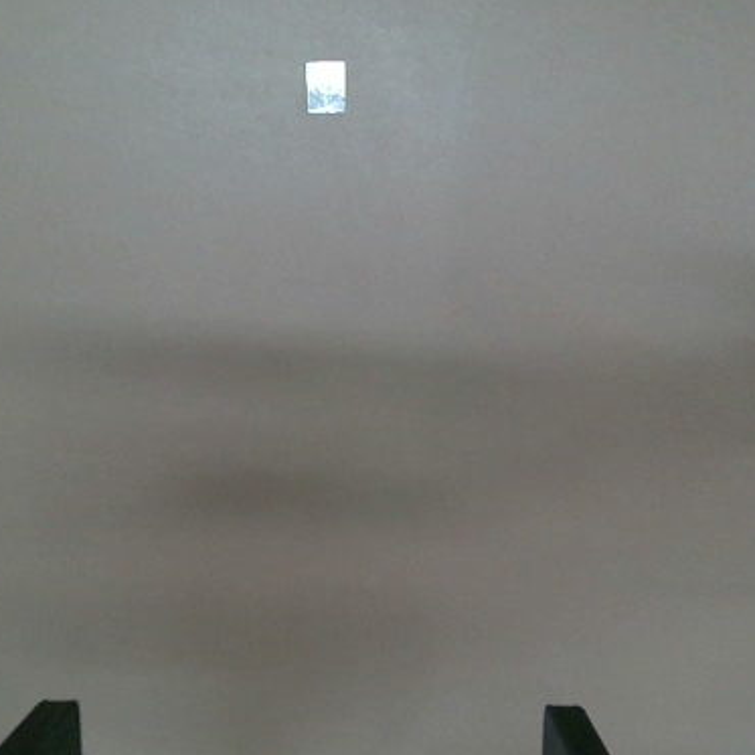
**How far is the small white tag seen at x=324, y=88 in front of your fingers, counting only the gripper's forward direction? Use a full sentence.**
In the pointing direction, the distance still to close between the jaws and the small white tag seen at x=324, y=88 is 356 millimeters.

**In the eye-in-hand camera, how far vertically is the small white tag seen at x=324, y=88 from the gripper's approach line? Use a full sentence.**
In the tool frame, the up-or-down offset from the tool line to the small white tag seen at x=324, y=88 is 246 millimeters up.

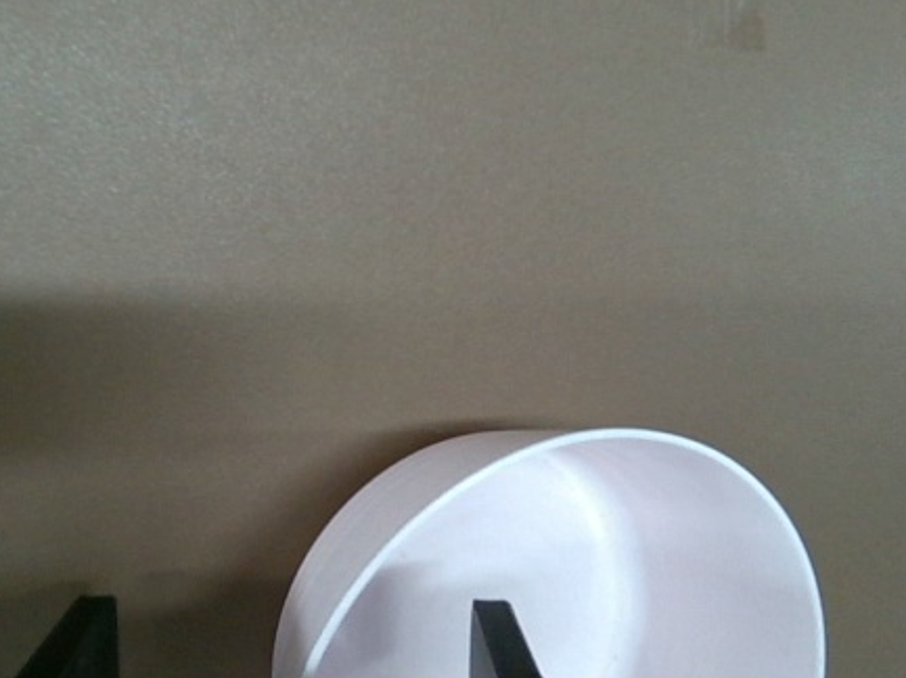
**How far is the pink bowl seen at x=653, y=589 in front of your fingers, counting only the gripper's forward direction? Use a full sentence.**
In the pointing direction, the distance still to close between the jaws and the pink bowl seen at x=653, y=589 is 34 millimeters.

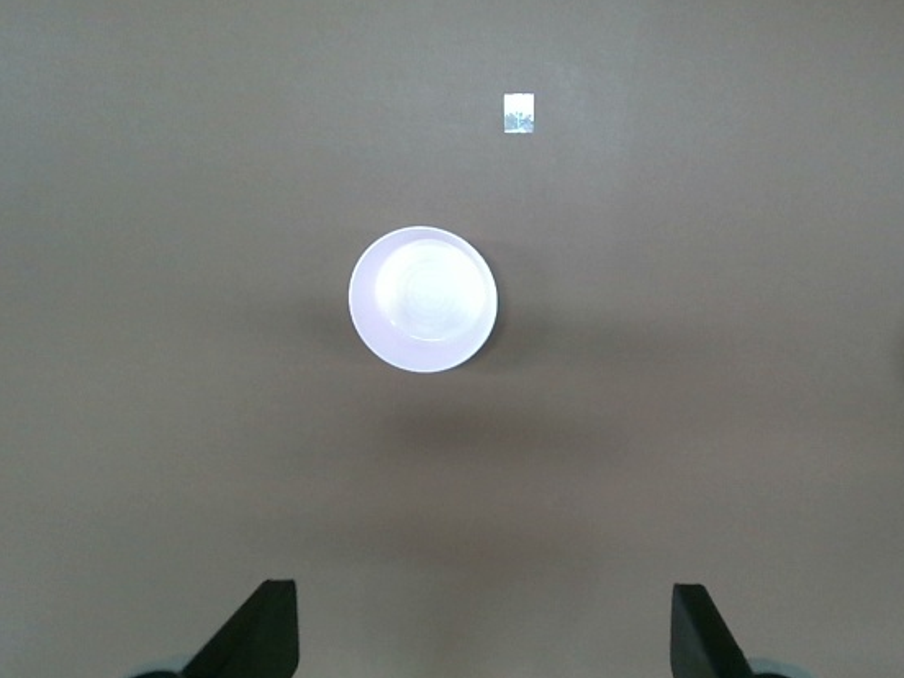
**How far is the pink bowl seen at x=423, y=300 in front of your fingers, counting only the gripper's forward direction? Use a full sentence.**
In the pointing direction, the distance still to close between the jaws and the pink bowl seen at x=423, y=300 is 402 millimeters.

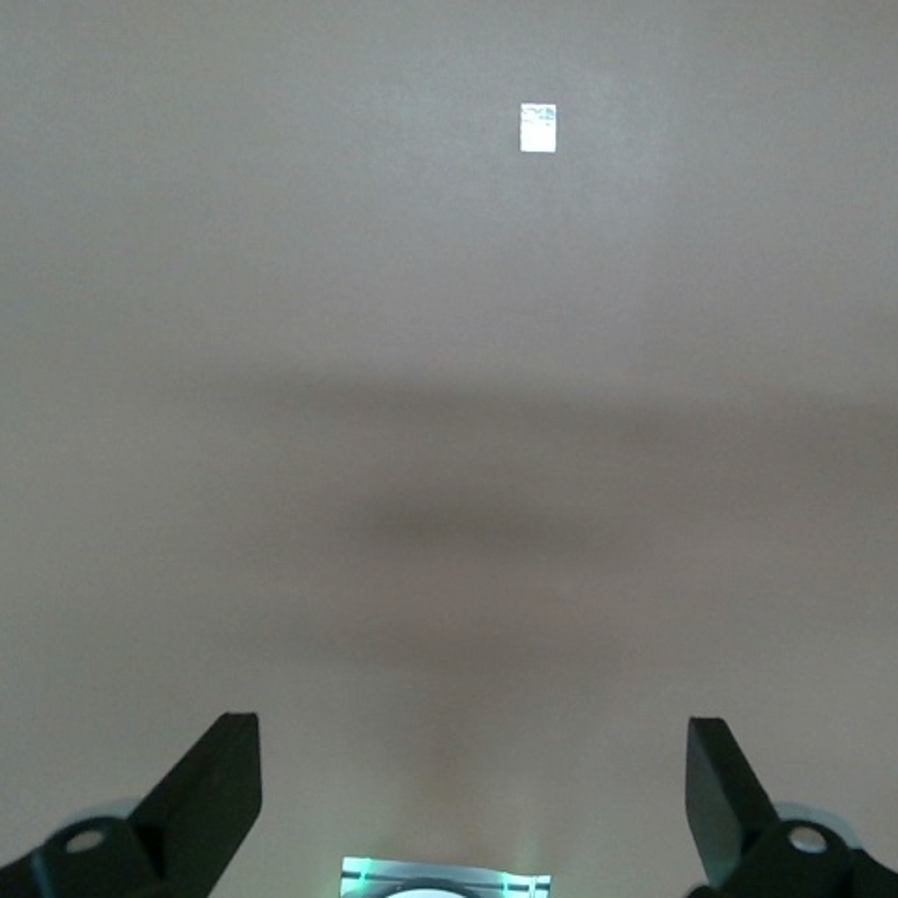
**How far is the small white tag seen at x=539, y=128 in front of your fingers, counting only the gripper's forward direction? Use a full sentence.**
In the pointing direction, the distance still to close between the jaws and the small white tag seen at x=539, y=128 is 355 millimeters.

